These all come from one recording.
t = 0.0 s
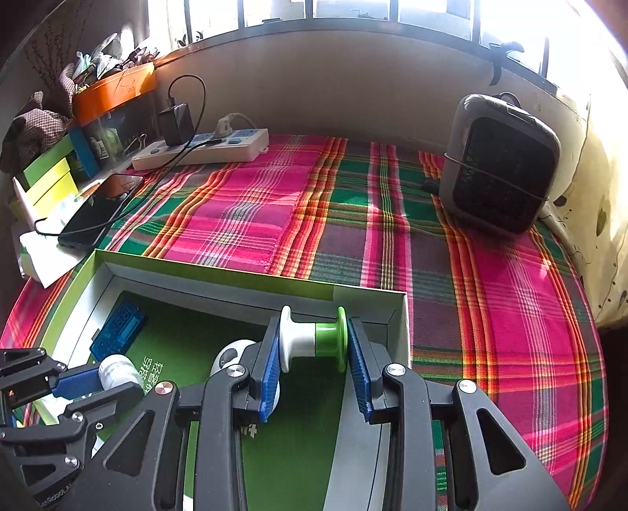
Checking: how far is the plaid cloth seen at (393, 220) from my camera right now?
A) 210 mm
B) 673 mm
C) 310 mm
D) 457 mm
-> A) 210 mm
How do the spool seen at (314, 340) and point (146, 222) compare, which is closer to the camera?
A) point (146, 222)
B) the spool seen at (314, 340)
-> B) the spool seen at (314, 340)
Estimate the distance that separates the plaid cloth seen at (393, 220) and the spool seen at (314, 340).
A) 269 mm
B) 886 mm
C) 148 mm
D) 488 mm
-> C) 148 mm
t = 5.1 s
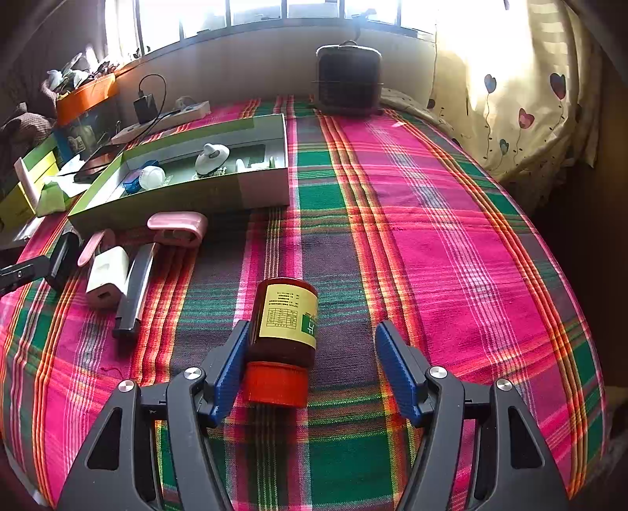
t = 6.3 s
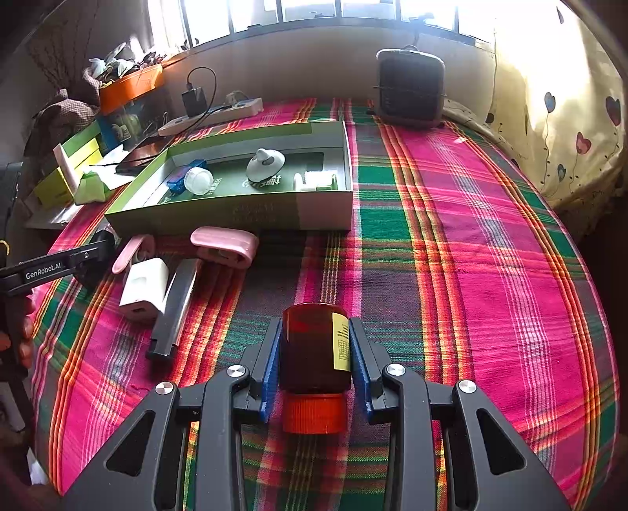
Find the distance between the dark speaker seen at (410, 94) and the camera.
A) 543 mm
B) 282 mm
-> B) 282 mm
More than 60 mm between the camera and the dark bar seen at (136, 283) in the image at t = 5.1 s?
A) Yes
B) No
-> A) Yes
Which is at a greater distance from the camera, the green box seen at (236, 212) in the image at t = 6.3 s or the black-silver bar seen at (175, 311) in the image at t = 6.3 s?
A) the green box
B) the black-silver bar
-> A) the green box
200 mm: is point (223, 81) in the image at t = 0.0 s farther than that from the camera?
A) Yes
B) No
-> A) Yes
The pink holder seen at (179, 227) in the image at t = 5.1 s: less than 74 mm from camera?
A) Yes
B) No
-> B) No
